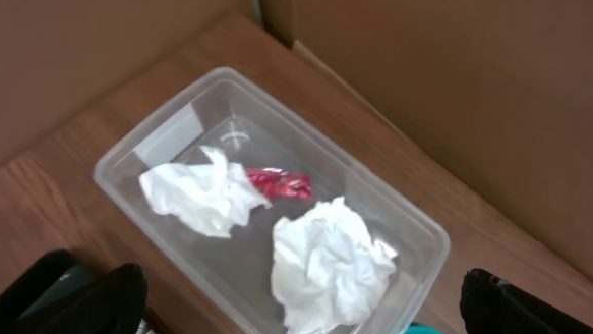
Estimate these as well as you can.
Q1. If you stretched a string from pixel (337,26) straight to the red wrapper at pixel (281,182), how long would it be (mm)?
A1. It's about 226 mm.

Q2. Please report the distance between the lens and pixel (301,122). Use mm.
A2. About 361 mm.

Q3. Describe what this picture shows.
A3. A clear plastic bin holding two crumpled white tissues and a shiny red wrapper sits on a brown wooden surface, with dark gripper fingers at the lower edges of the view.

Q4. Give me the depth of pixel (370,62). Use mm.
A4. I'd estimate 433 mm.

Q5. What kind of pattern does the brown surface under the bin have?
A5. It has a streaky wood-grain pattern.

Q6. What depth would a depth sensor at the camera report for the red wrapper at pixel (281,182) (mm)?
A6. Roughly 406 mm.

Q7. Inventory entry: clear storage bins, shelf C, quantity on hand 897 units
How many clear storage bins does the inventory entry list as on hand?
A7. The entry lists 897 units on hand.

